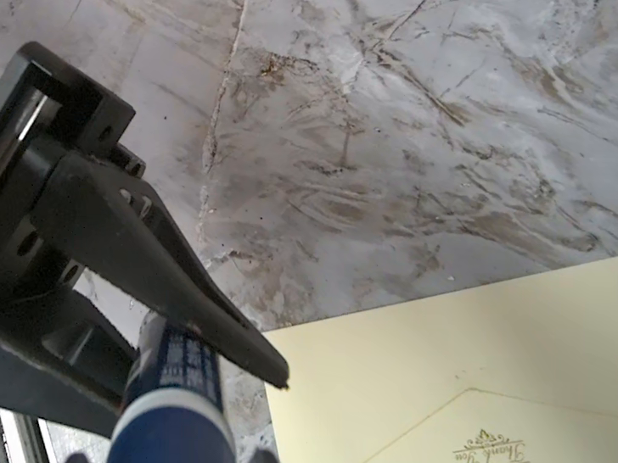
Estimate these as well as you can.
<question>Camera-to-envelope @ [558, 383] range?
Options: 36.4 cm | 19.6 cm</question>
<answer>36.4 cm</answer>
<question>Is the spot at pixel [120, 28] more in the foreground than the spot at pixel [559, 446]?
Options: No | Yes</question>
<answer>No</answer>
<question>Depth order question: does the spot at pixel [253, 255] come after the spot at pixel [140, 258] going away from the camera?
Options: Yes | No</question>
<answer>Yes</answer>
<question>Along the viewing direction, how far away is the spot at pixel [93, 224]?
Options: 13.8 cm | 21.9 cm | 55.5 cm | 34.9 cm</question>
<answer>13.8 cm</answer>
<question>Compared with the spot at pixel [13, 367], is the spot at pixel [537, 222] closer to the camera?
Options: No | Yes</question>
<answer>No</answer>
<question>Can you measure the envelope @ [558, 383] to the spot at pixel [253, 255]?
Options: 10.0 cm | 32.0 cm | 57.4 cm | 17.9 cm</question>
<answer>17.9 cm</answer>
